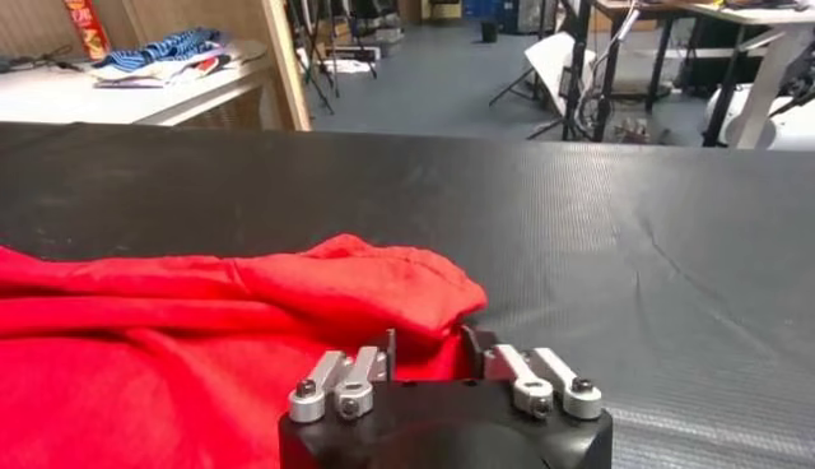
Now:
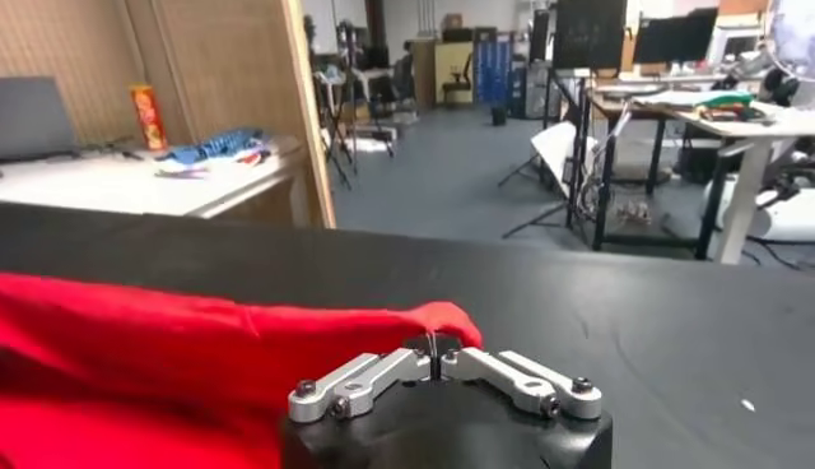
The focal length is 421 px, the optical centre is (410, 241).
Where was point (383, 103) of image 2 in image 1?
[365, 20]
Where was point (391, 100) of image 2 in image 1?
[373, 15]
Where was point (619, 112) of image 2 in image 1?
[626, 11]
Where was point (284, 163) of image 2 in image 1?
[248, 70]
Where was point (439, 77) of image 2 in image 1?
out of view
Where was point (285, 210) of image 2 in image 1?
[256, 128]
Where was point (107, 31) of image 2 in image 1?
out of view
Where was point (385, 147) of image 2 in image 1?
[368, 67]
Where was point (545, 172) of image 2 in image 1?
[539, 89]
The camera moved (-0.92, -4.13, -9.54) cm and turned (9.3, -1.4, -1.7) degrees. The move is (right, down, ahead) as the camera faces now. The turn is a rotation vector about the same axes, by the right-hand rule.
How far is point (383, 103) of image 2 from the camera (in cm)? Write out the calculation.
Same point in image 1: (365, 20)
Lens distortion: small
With the camera's turn undone = (365, 20) rotated by (-9.3, 1.4, 1.7) degrees = (383, 100)
Parallax in y = 100 - 103 = -3 px, too small to triangulate
Depth: about 597.4 cm
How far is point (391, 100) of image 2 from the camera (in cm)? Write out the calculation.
Same point in image 1: (373, 15)
Lens distortion: small
With the camera's turn undone = (373, 15) rotated by (-9.3, 1.4, 1.7) degrees = (391, 96)
Parallax in y = 96 - 100 = -4 px, too small to triangulate
Depth: about 594.3 cm
